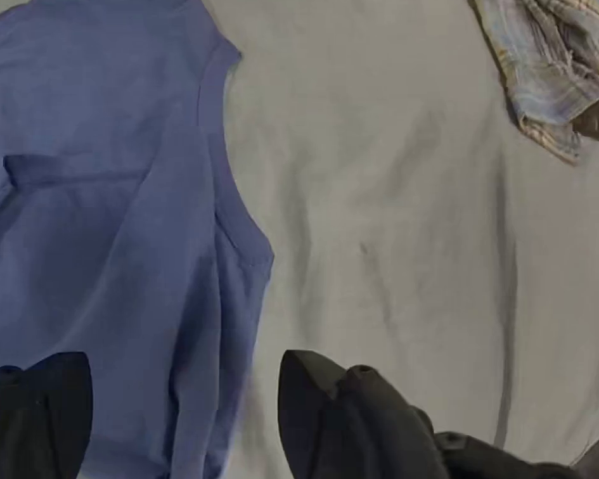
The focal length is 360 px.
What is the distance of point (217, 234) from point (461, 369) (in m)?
0.159

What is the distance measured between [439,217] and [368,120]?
8.7cm

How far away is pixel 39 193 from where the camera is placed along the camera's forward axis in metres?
0.182

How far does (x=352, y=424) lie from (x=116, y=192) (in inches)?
7.24

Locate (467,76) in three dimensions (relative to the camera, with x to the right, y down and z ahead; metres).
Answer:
(0.172, -0.146, 0.310)

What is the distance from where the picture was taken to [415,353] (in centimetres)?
19.0

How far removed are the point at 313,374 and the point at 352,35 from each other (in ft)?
1.031

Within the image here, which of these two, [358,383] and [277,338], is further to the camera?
[277,338]

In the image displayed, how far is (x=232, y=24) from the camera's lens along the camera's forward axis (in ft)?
0.970

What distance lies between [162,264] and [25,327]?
8.4 centimetres

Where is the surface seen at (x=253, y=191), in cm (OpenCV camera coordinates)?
(-2.7, -2.9, 21.7)

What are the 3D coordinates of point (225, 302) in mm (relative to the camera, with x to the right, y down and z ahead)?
(-37, 33, 181)

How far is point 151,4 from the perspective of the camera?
297 millimetres

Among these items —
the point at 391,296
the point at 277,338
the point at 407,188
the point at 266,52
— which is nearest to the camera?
the point at 277,338

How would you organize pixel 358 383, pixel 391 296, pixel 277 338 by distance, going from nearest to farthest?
pixel 358 383 < pixel 277 338 < pixel 391 296

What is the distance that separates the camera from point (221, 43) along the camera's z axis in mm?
274

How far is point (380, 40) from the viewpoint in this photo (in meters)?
0.313

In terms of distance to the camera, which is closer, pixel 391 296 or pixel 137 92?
pixel 391 296

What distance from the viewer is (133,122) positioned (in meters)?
0.224

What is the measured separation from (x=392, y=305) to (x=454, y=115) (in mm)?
175

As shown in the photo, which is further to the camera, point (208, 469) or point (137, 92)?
point (137, 92)

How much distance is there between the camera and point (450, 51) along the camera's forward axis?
1.071ft

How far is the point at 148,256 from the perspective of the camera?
175mm
